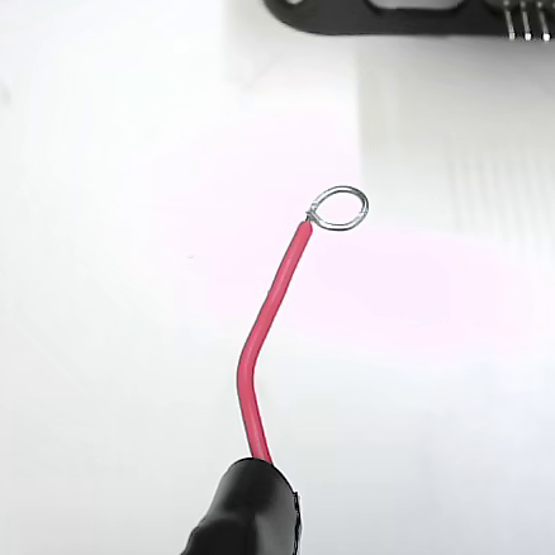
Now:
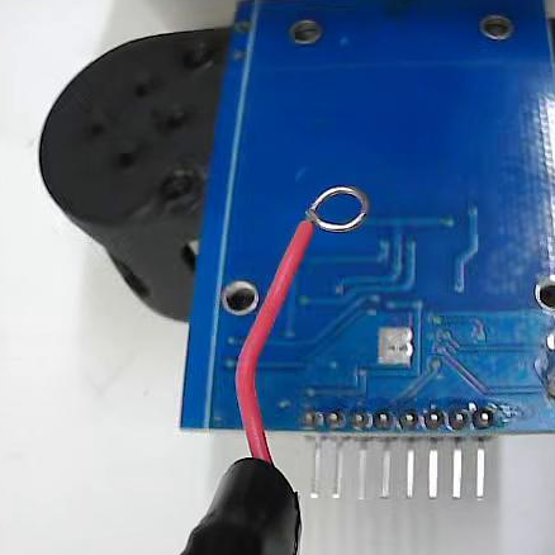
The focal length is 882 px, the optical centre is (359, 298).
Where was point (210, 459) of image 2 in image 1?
[356, 121]
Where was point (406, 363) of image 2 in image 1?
out of view
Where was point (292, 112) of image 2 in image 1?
out of view
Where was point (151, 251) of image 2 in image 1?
out of view
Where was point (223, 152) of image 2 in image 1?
out of view
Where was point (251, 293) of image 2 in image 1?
out of view
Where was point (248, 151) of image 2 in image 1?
out of view
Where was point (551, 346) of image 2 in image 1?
out of view
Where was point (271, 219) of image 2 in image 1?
out of view
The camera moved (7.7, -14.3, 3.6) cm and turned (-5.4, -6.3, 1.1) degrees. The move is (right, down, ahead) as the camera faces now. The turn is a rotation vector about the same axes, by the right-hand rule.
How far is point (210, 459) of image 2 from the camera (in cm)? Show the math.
Match in image 1: (356, 121)
Lens distortion: small
Corrected for the turn = (356, 121) rotated by (5.4, 6.3, -1.1) degrees = (450, 30)
Shift in y = 30 − 459 = -429 px
Pixels from centre = 30 − 298 = -268 px
Depth = (focal length × move down − pixels from centre × move ahead) ÷ shift = (882 × (-14.3) − (-268) × 3.6) ÷ (-429) = (-12612.6 − (-964.8)) ÷ (-429) = -11647.8 ÷ (-429) = 27.2 cm
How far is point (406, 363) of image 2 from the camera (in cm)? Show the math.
Match in image 1: out of view, so can't triangulate
Depth ≈ 19.2 cm
